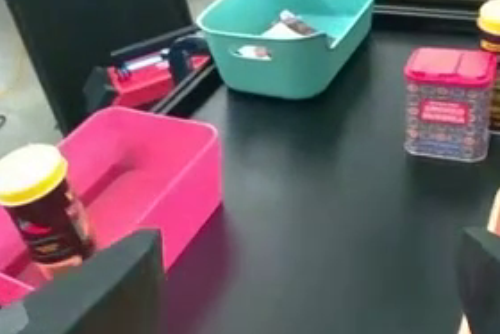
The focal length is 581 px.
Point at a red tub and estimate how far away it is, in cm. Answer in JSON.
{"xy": [451, 100], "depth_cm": 45.7}
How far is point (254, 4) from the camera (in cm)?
67.5
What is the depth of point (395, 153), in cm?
50.6
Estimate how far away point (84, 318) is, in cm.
7.1
